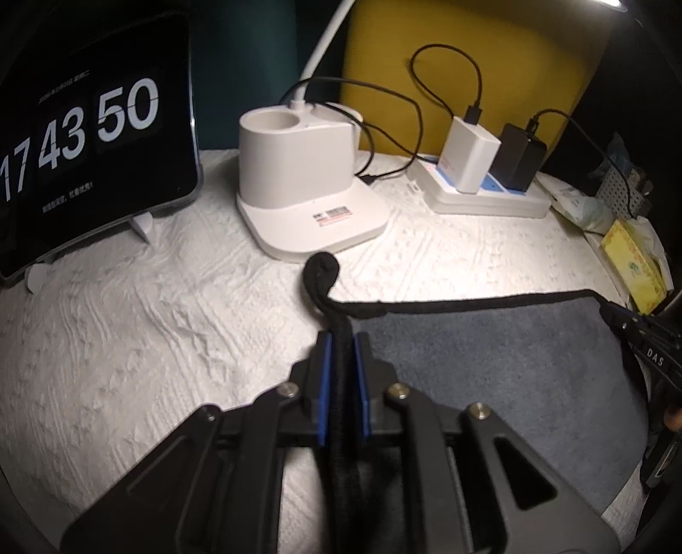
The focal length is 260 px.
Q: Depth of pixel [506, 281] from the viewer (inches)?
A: 7.0 inches from the camera.
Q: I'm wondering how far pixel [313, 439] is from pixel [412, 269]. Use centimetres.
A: That's roughly 13.5 centimetres.
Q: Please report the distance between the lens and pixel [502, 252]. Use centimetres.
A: Roughly 20.0 centimetres.
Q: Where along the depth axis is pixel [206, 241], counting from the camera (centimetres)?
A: Maybe 16.3 centimetres.
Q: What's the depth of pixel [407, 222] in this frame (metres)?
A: Its depth is about 0.204 metres.
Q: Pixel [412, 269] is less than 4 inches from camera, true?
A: no
